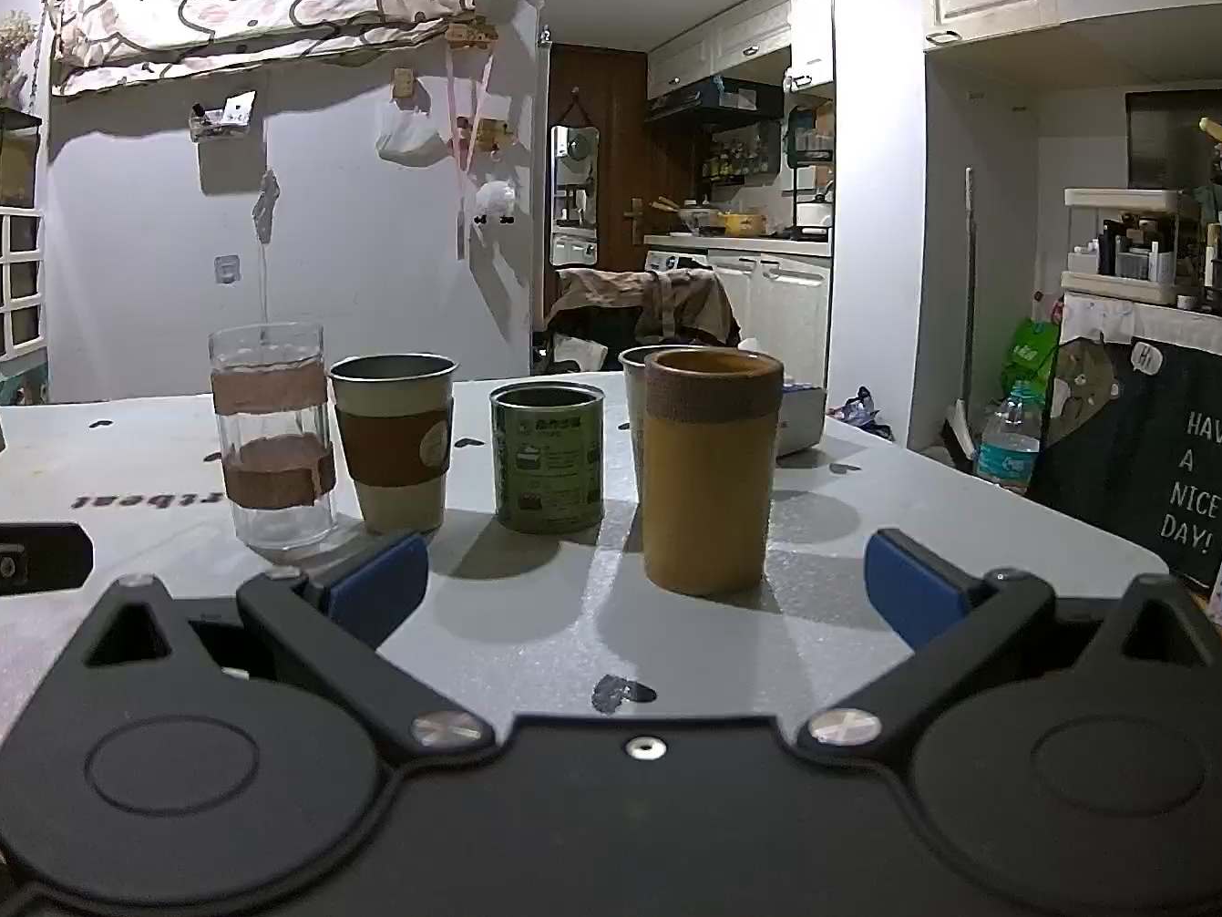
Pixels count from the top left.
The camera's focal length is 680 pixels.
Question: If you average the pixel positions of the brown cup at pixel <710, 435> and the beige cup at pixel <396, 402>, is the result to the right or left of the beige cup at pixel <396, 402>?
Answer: right

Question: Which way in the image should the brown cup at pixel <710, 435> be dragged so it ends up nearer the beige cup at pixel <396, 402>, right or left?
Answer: left

